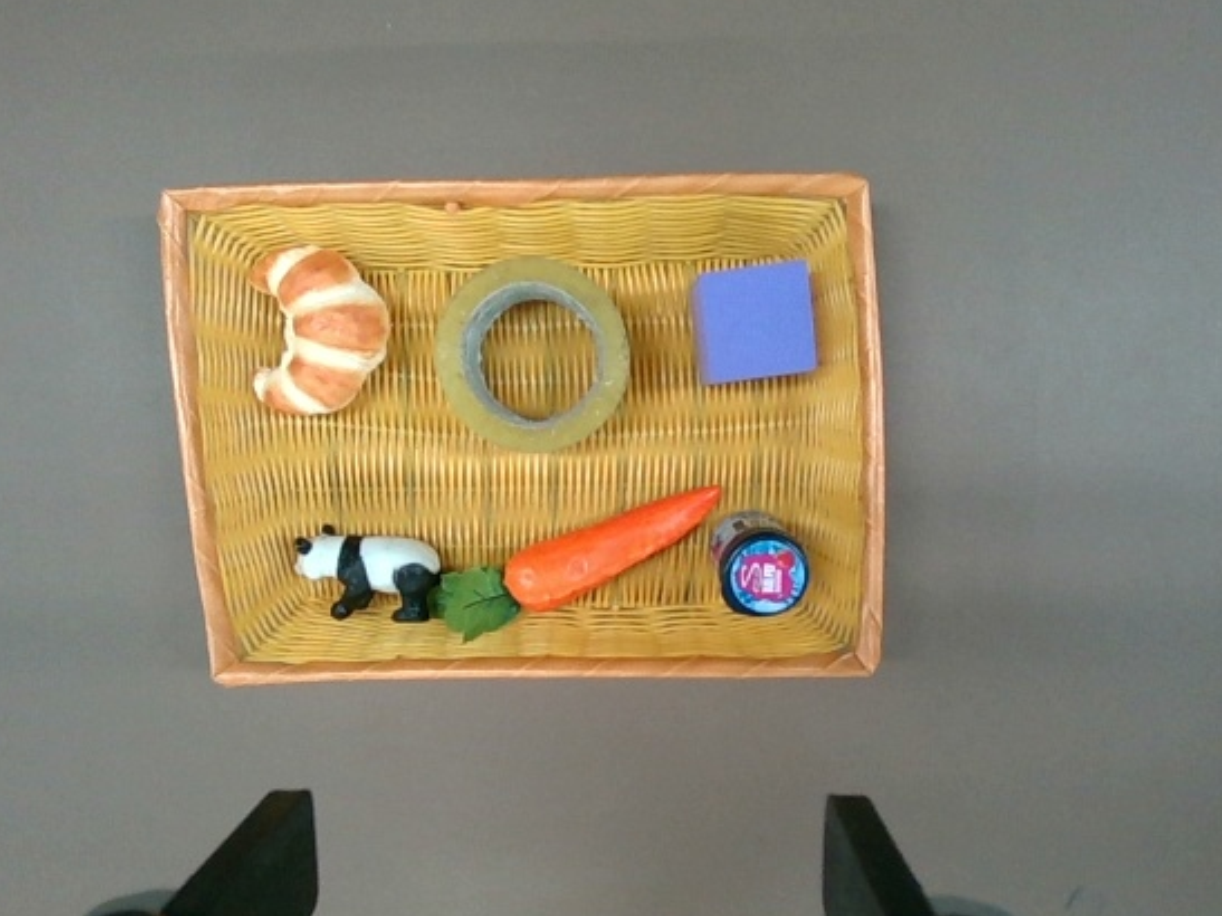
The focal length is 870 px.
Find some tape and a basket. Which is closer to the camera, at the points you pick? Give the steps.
Tape: at (519, 280), depth ≈ 48.5 cm
Basket: at (389, 465), depth ≈ 54.8 cm
Comparison: 48.5 < 54.8
Answer: tape
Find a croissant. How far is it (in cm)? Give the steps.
Pixel: (336, 313)
Edges: (318, 248), (325, 413)
Size in pixels = √((325 - 318)² + (413 - 248)²) = 165 px
Real size ≈ 9.5 cm
Depth = focal length × real size / size in pixels = 870 × 9.5 / 165 = 50.1 cm
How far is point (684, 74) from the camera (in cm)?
52.5
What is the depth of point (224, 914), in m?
0.118
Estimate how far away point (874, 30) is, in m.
0.521
